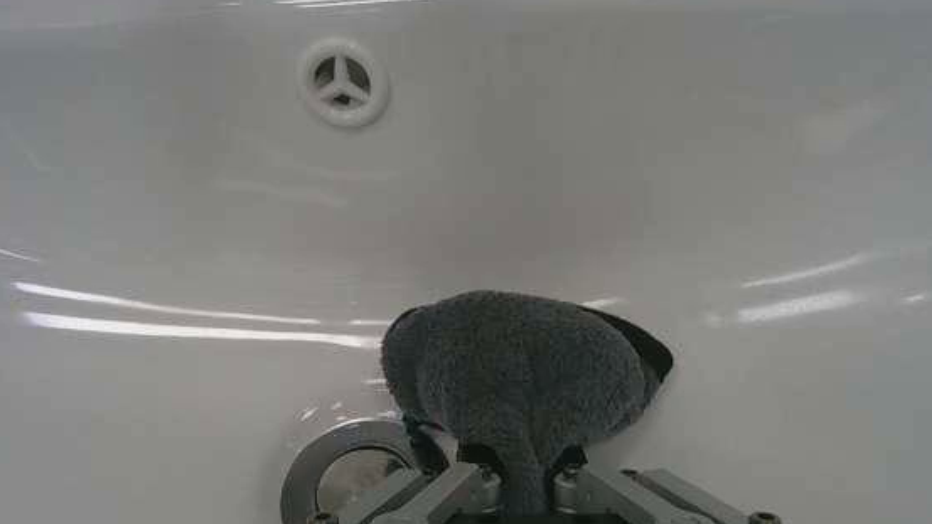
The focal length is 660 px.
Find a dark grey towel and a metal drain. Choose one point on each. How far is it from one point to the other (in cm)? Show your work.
Dark grey towel: at (531, 378), depth ≈ 17.7 cm
Metal drain: at (344, 81), depth ≈ 21.3 cm
Offset in the image plane ≈ 10.9 cm
Depth offset = 21.3 - 17.7 = 3.6 cm
Distance = sqrt(offset in the image plane^2 + depth offset^2) = sqrt(10.9^2 + 3.6^2) = 11.5 cm
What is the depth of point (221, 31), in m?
0.21
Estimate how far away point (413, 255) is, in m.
0.25
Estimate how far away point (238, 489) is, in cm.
23.8
